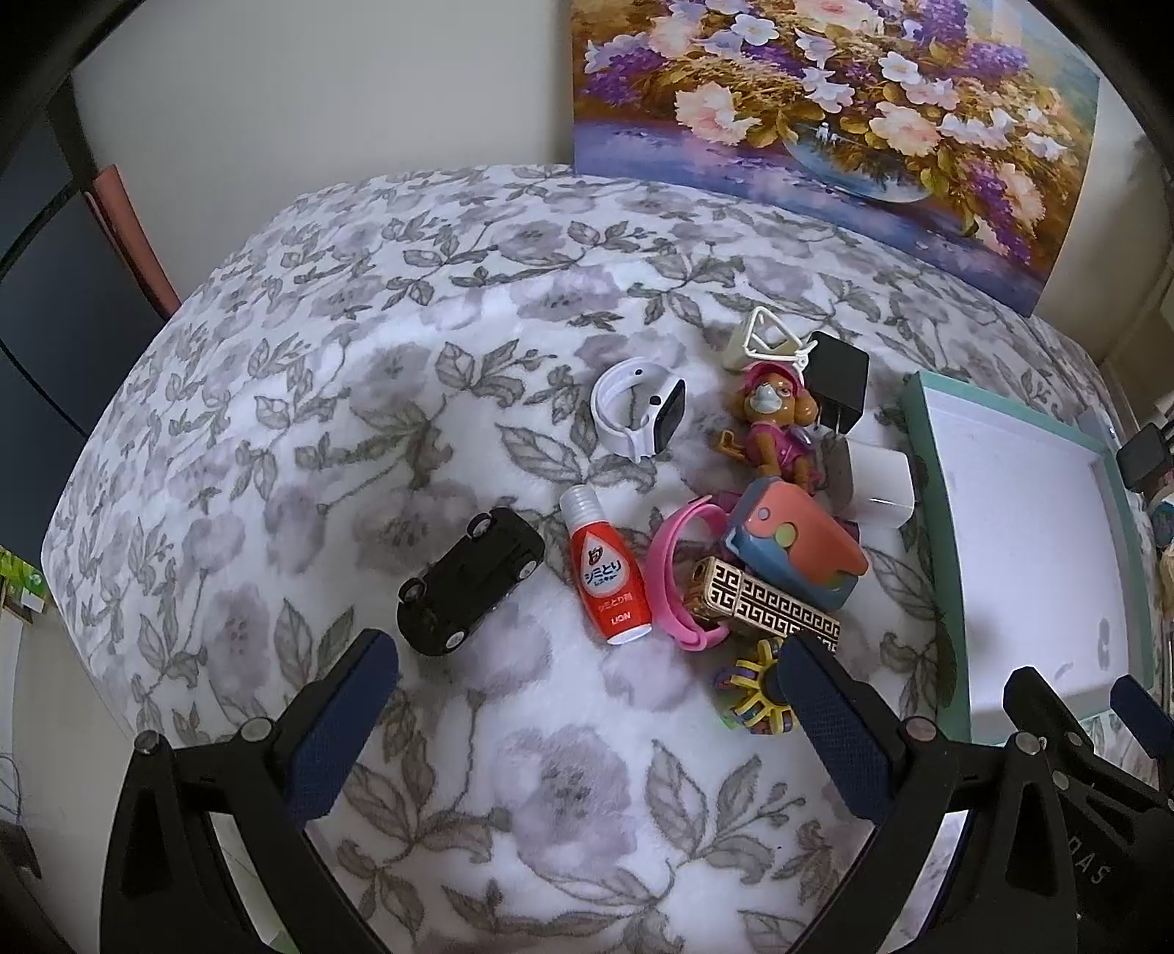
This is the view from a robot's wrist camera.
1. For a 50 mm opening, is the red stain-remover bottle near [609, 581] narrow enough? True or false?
true
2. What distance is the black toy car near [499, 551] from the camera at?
about 189 mm
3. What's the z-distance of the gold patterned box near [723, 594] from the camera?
about 164 mm
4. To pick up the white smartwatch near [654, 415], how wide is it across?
about 50 mm
